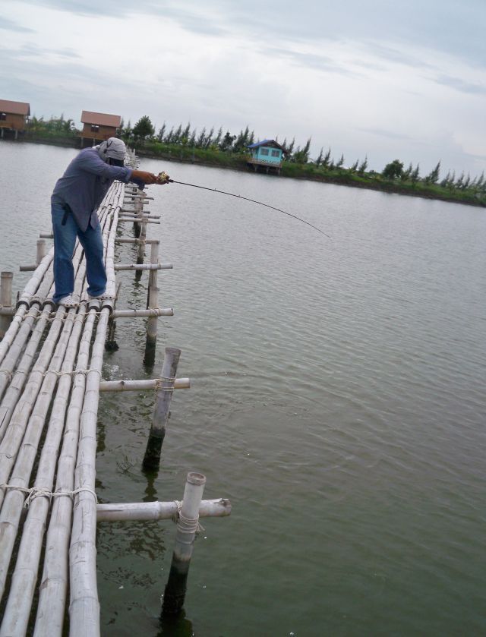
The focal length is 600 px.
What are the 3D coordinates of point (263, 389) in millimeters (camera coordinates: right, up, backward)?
(322, -1142, -9523)

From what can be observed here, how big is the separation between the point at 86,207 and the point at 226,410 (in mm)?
3437

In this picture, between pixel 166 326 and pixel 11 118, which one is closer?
pixel 166 326

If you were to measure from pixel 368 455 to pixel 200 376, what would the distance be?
3.00 meters

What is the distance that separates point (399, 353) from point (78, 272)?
22.2ft

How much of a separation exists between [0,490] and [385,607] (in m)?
3.53

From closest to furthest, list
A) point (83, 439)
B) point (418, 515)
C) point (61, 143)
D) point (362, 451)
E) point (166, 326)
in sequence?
point (83, 439)
point (418, 515)
point (362, 451)
point (166, 326)
point (61, 143)

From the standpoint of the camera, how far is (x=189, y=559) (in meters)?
4.52

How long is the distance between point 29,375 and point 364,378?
6539mm

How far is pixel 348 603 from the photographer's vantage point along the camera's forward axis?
5.35 metres

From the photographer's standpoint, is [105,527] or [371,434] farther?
[371,434]

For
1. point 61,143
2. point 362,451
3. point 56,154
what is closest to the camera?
point 362,451

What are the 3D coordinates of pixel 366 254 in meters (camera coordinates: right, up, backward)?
(5.15, 2.66, -24.81)

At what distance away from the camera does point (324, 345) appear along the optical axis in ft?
39.7

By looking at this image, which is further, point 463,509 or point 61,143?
point 61,143

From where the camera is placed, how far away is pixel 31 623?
13.6 ft

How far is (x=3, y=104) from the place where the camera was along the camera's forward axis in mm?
60688

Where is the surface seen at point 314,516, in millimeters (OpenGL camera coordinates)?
(778, -2173, -6523)

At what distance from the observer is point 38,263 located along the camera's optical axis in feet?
32.1

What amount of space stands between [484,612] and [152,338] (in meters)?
6.08

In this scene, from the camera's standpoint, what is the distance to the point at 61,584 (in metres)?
3.32

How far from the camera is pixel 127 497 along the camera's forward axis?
6270mm

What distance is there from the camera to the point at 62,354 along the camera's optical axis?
6.16 meters
